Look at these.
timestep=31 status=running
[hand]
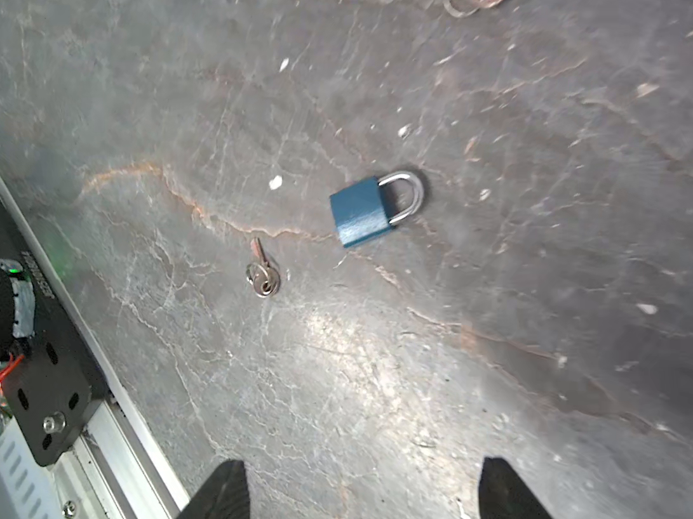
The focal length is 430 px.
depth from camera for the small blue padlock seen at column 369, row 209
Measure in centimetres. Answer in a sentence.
Judging by eye, the small blue padlock seen at column 369, row 209 is 19.0cm from the camera.
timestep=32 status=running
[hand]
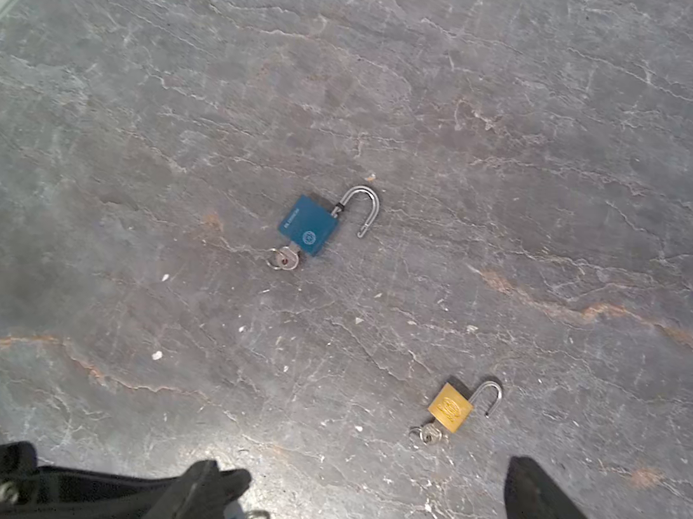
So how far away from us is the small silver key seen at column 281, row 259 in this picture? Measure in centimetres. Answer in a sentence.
Seen from the camera, the small silver key seen at column 281, row 259 lies at a depth of 35.2cm.
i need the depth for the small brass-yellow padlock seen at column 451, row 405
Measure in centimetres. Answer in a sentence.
From where the picture was taken, the small brass-yellow padlock seen at column 451, row 405 is about 31.5cm away.
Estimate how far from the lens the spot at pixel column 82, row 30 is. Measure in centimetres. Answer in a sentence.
The range from the camera to the spot at pixel column 82, row 30 is 41.9cm.
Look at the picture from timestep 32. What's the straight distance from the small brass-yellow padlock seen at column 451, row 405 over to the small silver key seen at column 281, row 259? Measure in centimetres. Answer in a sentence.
The real-world distance between the small brass-yellow padlock seen at column 451, row 405 and the small silver key seen at column 281, row 259 is approximately 16.9cm.
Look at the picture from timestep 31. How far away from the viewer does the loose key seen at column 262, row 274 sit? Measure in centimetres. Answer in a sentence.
The z-distance from the camera to the loose key seen at column 262, row 274 is 22.6cm.
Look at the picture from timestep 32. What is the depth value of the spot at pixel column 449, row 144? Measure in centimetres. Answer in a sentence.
The camera is separated from the spot at pixel column 449, row 144 by 35.6cm.
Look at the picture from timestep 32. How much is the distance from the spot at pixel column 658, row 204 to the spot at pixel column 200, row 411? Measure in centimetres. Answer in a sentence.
The spot at pixel column 200, row 411 lies at a distance from the spot at pixel column 658, row 204 of about 39.6cm.
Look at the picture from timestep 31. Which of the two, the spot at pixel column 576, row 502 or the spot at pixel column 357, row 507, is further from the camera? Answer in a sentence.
When the spot at pixel column 576, row 502 and the spot at pixel column 357, row 507 are compared by camera distance, the farther is the spot at pixel column 357, row 507.
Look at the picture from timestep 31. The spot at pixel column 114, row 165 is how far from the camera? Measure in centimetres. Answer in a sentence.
The depth of the spot at pixel column 114, row 165 is 28.3cm.
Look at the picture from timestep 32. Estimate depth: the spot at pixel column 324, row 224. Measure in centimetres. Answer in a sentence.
The range from the camera to the spot at pixel column 324, row 224 is 34.5cm.
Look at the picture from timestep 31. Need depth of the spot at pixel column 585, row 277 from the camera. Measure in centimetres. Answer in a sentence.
Judging by eye, the spot at pixel column 585, row 277 is 16.0cm from the camera.
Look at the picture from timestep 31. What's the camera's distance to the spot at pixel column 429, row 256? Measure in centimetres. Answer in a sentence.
From where the picture was taken, the spot at pixel column 429, row 256 is about 18.8cm away.
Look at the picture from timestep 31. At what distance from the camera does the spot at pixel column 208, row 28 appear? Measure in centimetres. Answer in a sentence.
The depth at the spot at pixel column 208, row 28 is 25.3cm.
